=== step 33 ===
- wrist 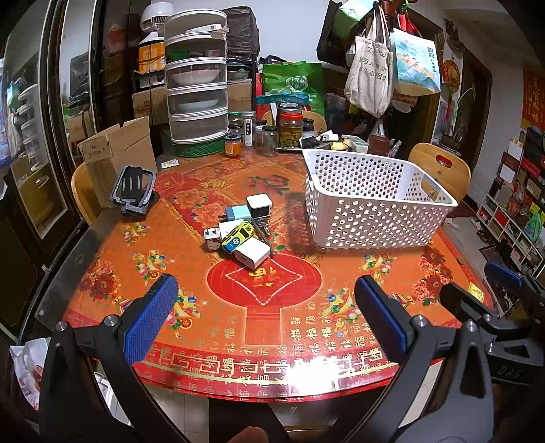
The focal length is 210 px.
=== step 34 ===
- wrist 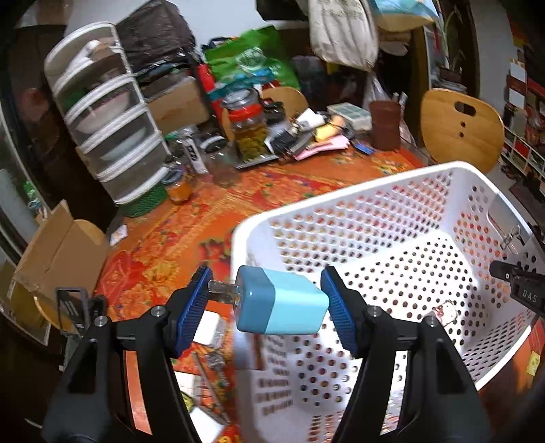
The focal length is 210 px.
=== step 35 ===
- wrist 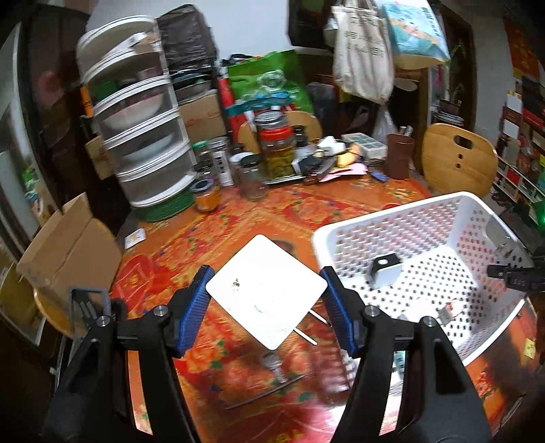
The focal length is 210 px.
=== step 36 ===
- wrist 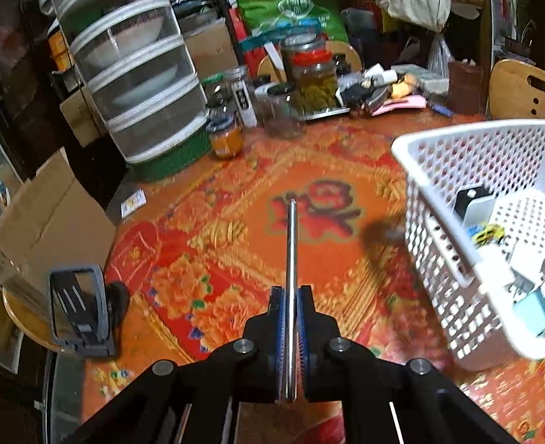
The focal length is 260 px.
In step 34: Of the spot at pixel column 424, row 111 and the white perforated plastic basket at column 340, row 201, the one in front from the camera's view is the white perforated plastic basket at column 340, row 201.
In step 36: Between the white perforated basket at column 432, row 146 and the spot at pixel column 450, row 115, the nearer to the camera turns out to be the white perforated basket at column 432, row 146.
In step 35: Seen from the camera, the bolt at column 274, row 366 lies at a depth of 22.2 cm.
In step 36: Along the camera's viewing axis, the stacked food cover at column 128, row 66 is 37.5 cm out.
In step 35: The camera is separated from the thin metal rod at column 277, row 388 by 19.9 cm.
